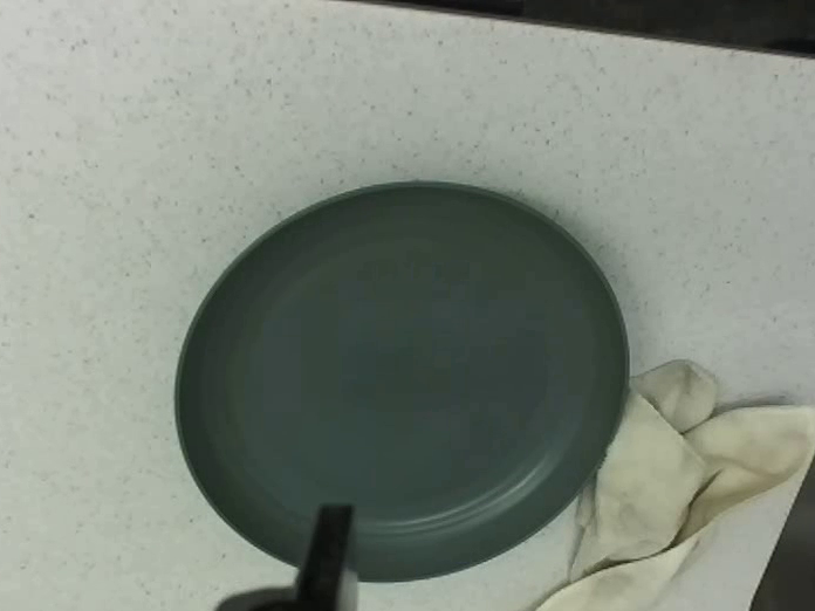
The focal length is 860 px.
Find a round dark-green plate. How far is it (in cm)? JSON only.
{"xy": [399, 384], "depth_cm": 49.9}
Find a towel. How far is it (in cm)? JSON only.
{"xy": [691, 464], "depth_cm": 50.9}
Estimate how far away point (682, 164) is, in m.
0.462
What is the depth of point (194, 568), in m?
0.551
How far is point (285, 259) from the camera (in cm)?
44.3
